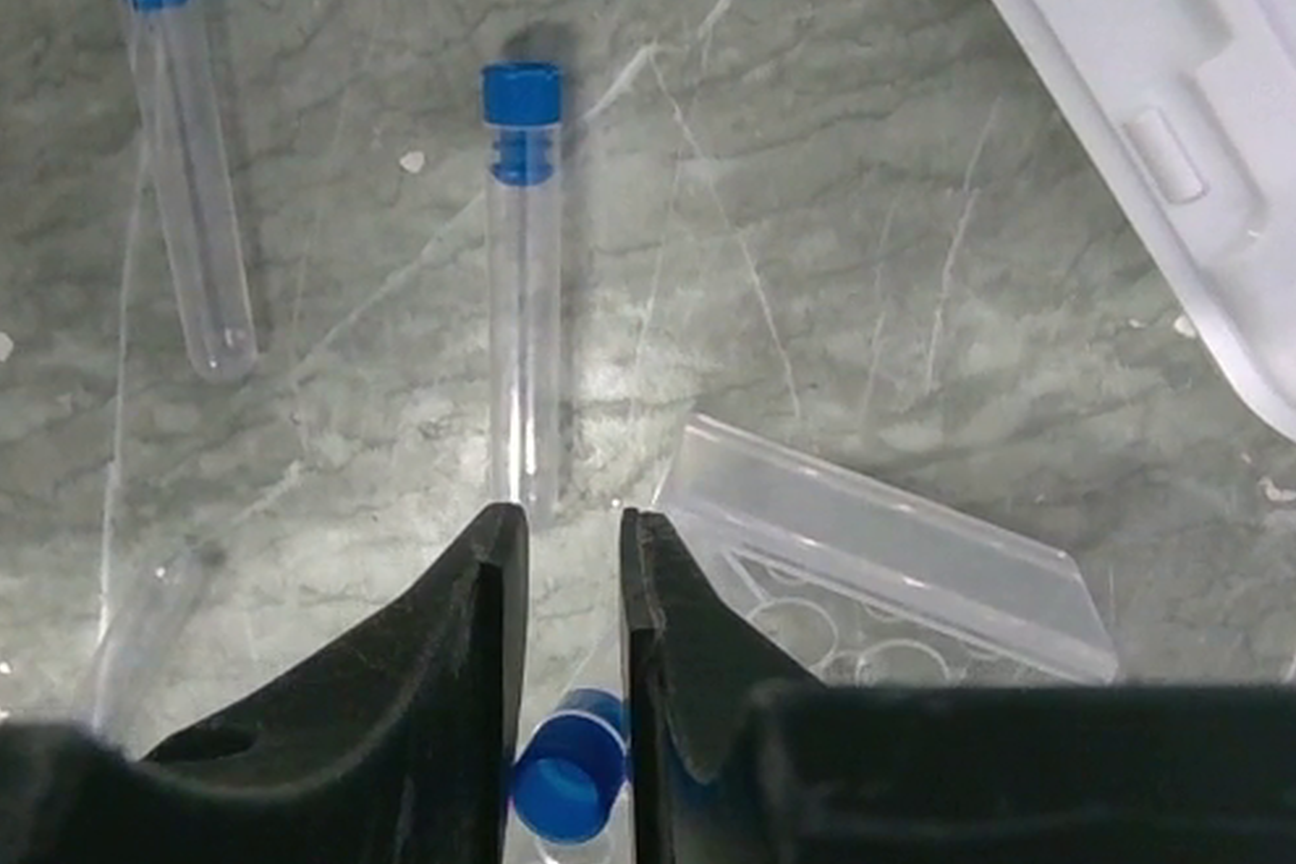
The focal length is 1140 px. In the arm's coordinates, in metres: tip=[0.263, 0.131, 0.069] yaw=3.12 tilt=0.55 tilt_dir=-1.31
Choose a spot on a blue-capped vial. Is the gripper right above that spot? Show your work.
Blue-capped vial: pixel (572, 768)
Where the gripper would land: (647, 378)
Gap right in the picture ≈ 0.004 m
Gap up in the picture ≈ -0.018 m
Picture right, in the arm's axes = (cos(yaw), sin(yaw)) = (cos(3.12), sin(3.12)) = (-1.000, 0.022)
Picture up, in the arm's axes = (-sin(yaw), cos(yaw)) = (-0.022, -1.000)
Move = gap right · picture right + gap up · picture up = 0.004 · (-1.000, 0.022) + (-0.018) · (-0.022, -1.000) = (-0.004, 0.018) m
Goal = tip + move = (0.263, 0.131) + (-0.004, 0.018) = (0.259, 0.149) m
Length of the move = √((-0.004)² + 0.018²) = 0.018 m
Lined up (within 0.02 m)? 0.018 < 0.02, so yes
